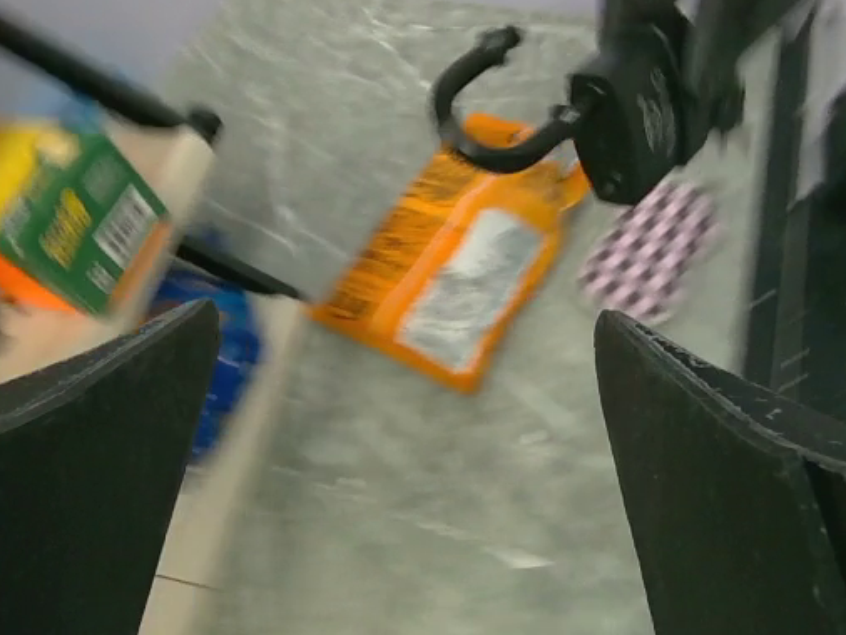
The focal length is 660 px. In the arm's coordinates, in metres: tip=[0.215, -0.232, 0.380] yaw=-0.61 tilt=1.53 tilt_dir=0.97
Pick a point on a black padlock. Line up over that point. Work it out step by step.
Black padlock: at (634, 124)
Where the gripper would land: (521, 595)
Gap right in the picture ≈ 0.067 m
Gap up in the picture ≈ 0.089 m
Picture right, in the arm's axes = (cos(yaw), sin(yaw)) = (cos(-0.61), sin(-0.61)) = (0.820, -0.573)
Picture up, in the arm's axes = (-sin(yaw), cos(yaw)) = (0.573, 0.820)
Move = gap right · picture right + gap up · picture up = 0.067 · (0.820, -0.573) + 0.089 · (0.573, 0.820) = (0.106, 0.035) m
Goal = tip + move = (0.215, -0.232) + (0.106, 0.035) = (0.321, -0.197) m
Length of the move = √(0.106² + 0.035²) = 0.112 m
Lined up to begin with (within 0.02 m)? 0.112 ≥ 0.02, so no
